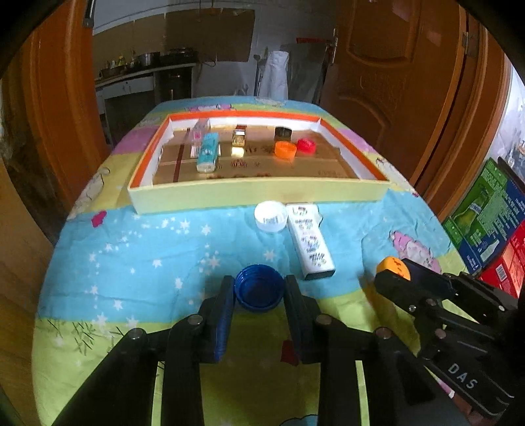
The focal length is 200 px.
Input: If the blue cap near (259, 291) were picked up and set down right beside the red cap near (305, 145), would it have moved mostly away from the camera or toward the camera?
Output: away from the camera
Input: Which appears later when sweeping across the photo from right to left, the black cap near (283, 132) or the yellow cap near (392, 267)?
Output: the black cap
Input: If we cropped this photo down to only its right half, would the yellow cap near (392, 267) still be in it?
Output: yes
